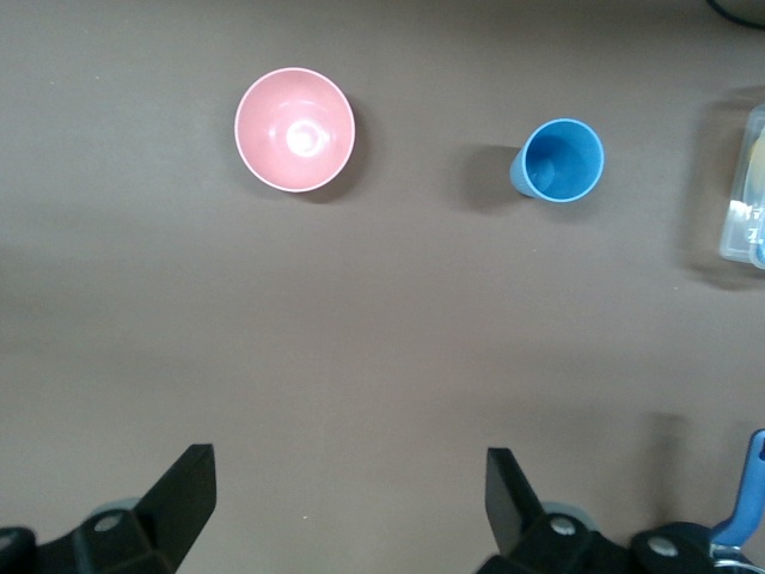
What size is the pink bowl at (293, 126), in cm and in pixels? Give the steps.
True span: about 13.4 cm
Opposite edges: (251, 86), (338, 172)
Span in the image = sqrt((338 - 251)^2 + (172 - 86)^2) = 122 px
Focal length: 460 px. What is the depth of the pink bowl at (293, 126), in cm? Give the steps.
Distance from the camera = focal length * true span / span in the image = 460 * 13.4 / 122 = 50.5 cm
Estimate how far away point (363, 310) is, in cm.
59.7
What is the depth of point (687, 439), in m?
0.611
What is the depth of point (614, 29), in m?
0.547
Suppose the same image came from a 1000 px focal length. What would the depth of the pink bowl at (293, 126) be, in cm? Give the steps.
Distance from the camera = focal length * true span / span in the image = 1000 * 13.4 / 122 = 109.8 cm
